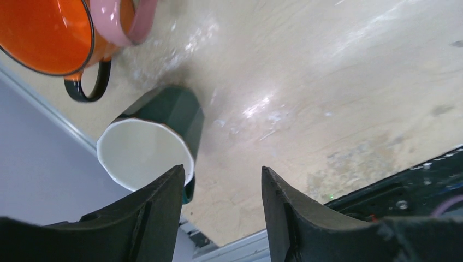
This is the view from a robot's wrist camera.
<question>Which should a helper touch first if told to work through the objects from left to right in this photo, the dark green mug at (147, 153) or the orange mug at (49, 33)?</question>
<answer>The orange mug.</answer>
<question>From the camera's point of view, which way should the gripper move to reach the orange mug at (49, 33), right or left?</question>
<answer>Left.</answer>
